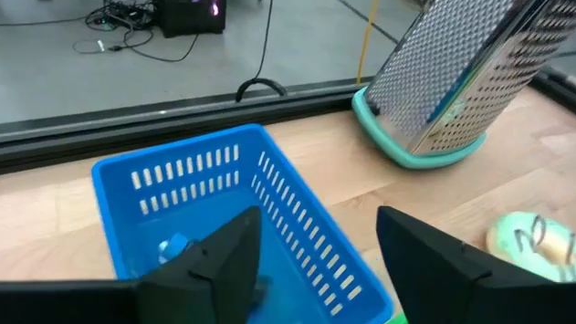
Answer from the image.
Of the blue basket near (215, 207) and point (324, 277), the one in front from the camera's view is point (324, 277).
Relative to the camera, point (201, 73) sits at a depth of 74 inches.
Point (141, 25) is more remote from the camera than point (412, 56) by 73 inches.
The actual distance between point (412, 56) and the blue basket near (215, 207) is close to 8 inches.
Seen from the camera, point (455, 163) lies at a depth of 13 inches.
